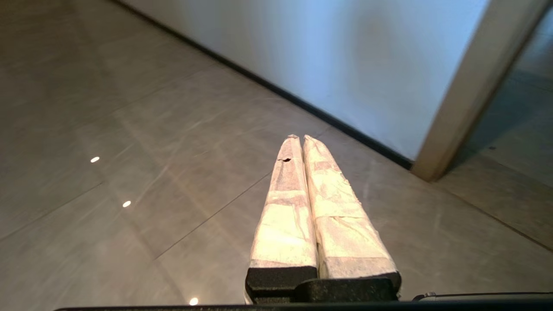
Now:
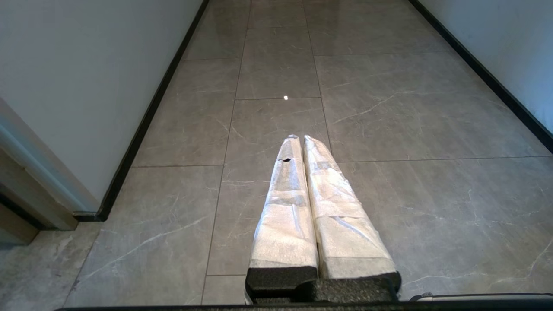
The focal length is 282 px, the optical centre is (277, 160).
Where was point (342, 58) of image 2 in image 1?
hidden
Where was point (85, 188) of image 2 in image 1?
out of view
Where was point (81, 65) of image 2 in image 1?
out of view
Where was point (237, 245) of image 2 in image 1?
[177, 289]
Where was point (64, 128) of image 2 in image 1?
out of view
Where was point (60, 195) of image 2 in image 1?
out of view
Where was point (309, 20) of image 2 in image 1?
hidden
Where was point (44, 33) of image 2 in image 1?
out of view
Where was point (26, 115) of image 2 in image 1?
out of view
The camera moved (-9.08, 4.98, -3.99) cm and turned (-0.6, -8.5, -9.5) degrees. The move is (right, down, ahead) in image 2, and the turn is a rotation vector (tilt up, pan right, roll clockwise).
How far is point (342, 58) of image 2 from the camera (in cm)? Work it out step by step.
Same point in image 1: hidden, so can't triangulate
Depth by eye ≈ 162.8 cm
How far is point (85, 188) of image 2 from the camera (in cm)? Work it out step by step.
Same point in image 1: out of view, so can't triangulate
Depth by eye ≈ 84.5 cm
